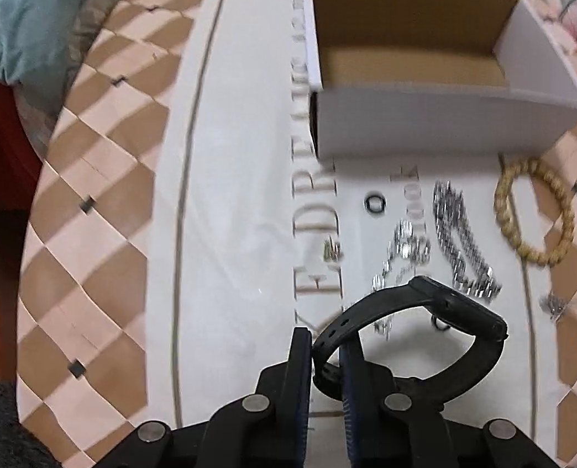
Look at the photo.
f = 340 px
The range from the camera to the spot at <483, 417> is 15.9 centimeters.
Relative to the camera, the open white box seen at <431, 117> sits at a depth of 17.1 centimeters.
The black watch seen at <457, 308> has a depth from the camera of 11.5 centimeters.
A string stretched from the black watch seen at <457, 308> to the spot at <502, 168> would measure 15.0 centimeters.
Along the camera's viewing axis, the spot at <254, 370> is 18.2 centimeters out.
From where the picture was taken, the spot at <502, 168> is about 20.7 centimeters away.
